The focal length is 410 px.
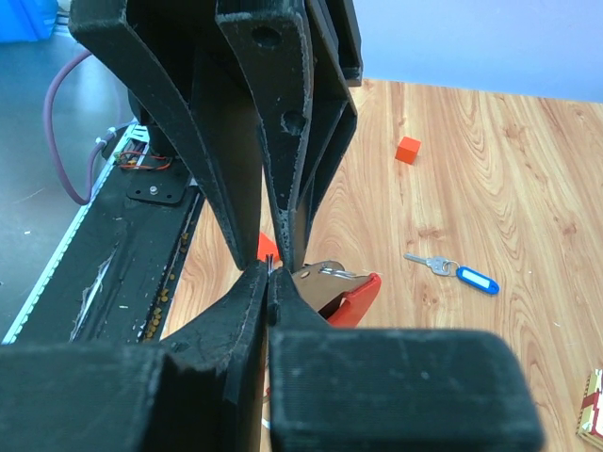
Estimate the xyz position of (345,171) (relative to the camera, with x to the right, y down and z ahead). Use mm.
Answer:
(59, -74, 557)

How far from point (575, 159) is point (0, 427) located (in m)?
0.725

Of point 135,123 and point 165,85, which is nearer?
point 165,85

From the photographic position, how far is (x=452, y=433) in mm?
30

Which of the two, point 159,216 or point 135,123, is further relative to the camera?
point 135,123

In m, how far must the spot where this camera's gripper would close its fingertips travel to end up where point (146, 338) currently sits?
0.307

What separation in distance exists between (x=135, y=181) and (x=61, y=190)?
0.091m

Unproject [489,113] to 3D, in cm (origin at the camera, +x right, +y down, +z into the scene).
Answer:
(30.3, -18.2, 66.0)

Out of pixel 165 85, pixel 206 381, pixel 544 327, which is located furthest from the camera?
pixel 544 327

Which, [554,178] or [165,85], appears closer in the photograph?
[165,85]

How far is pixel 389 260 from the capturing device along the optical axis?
18.68 inches

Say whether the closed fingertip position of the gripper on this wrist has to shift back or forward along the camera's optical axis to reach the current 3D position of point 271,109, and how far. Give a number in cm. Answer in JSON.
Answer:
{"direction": "back", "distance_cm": 2.5}

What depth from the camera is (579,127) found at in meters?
0.652

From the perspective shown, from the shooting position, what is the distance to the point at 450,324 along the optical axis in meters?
0.432

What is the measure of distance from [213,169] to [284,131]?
35 millimetres

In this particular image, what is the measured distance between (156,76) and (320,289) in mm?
105

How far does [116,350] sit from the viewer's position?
3.3 cm

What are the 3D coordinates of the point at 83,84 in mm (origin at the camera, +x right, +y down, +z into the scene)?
(-351, -228, 632)

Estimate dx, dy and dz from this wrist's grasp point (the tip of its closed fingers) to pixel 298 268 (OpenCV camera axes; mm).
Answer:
(10, 2, 28)

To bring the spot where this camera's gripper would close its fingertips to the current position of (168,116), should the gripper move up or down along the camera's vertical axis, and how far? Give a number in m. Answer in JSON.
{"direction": "up", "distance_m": 0.054}

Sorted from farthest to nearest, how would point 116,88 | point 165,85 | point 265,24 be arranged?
point 116,88, point 165,85, point 265,24

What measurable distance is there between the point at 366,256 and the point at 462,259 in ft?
0.372

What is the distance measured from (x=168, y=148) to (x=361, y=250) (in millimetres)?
284

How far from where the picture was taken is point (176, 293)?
16.93 inches

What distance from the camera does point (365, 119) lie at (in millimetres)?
630

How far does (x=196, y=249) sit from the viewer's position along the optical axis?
0.465 metres

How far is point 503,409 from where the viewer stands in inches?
1.21
